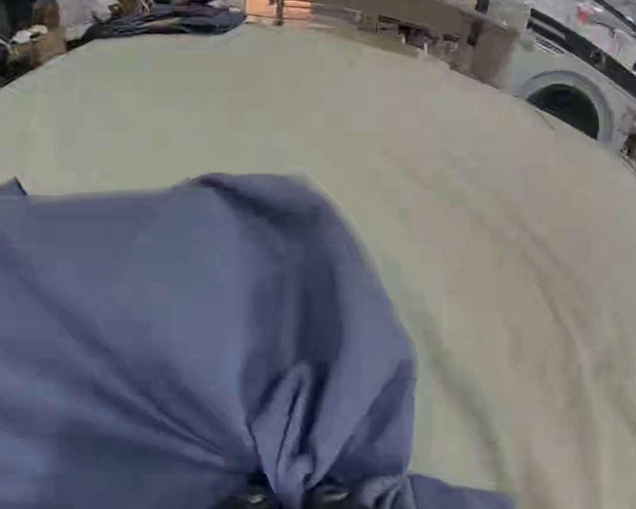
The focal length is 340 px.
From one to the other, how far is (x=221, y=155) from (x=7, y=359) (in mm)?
209

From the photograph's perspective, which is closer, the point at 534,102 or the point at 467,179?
the point at 467,179

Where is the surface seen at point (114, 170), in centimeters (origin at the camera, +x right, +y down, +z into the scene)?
(-15.6, -7.2, 23.3)

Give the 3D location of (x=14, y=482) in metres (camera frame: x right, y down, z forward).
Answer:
(-0.113, 0.079, 0.071)

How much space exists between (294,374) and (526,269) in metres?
0.213

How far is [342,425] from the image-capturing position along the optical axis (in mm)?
104

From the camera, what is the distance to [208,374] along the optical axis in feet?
0.359

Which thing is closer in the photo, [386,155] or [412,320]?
[412,320]

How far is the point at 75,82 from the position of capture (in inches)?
14.89

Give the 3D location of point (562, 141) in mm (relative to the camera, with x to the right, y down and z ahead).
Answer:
(496, -254, 571)

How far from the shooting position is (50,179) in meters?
0.221

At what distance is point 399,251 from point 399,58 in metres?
0.658

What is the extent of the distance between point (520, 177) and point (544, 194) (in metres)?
0.034

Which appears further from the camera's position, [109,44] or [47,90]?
[109,44]

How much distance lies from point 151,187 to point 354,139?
0.613 feet

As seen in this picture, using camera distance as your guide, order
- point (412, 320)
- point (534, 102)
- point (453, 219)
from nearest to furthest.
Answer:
point (412, 320)
point (453, 219)
point (534, 102)

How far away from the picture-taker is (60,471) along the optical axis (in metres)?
0.081

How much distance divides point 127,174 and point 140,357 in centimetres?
17.7

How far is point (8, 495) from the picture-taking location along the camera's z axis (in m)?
0.066

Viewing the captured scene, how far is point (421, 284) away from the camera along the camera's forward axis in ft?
0.662

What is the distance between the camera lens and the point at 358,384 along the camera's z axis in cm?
11.5

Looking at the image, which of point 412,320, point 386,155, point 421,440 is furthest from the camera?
point 386,155

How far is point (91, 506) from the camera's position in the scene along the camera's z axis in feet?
0.250
